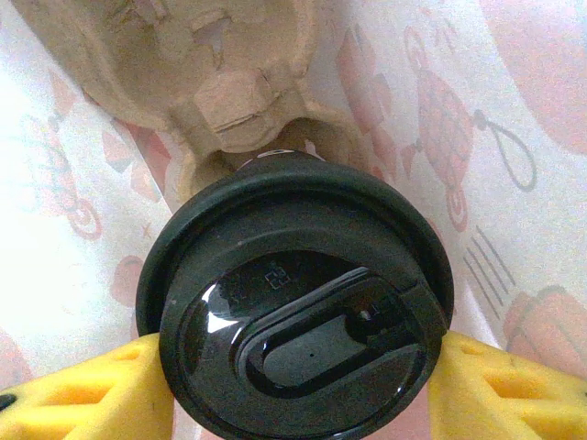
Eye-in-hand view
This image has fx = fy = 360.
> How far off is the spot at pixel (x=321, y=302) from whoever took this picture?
That's 8.2 cm.
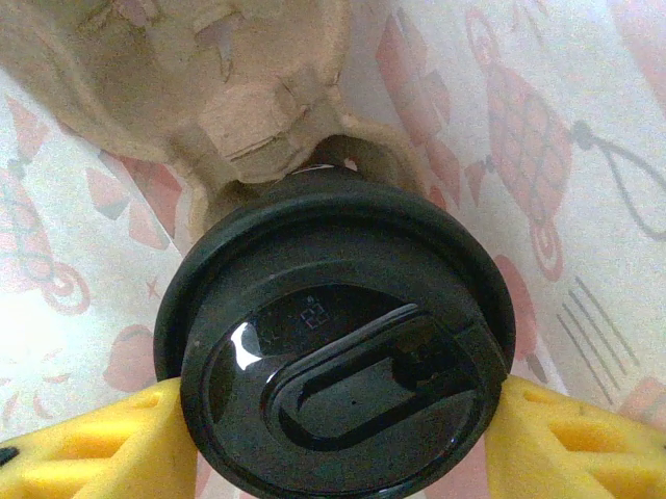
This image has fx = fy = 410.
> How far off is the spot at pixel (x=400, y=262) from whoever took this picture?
That's 7.6 cm.
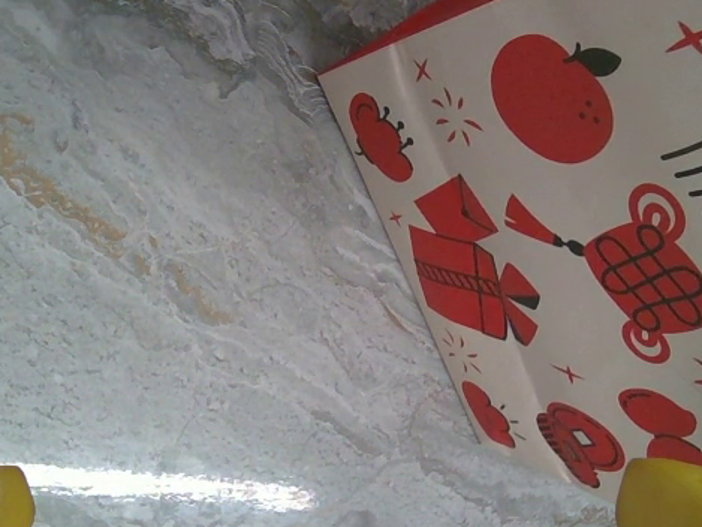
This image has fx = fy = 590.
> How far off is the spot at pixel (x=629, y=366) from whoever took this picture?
That's 19.7 cm.
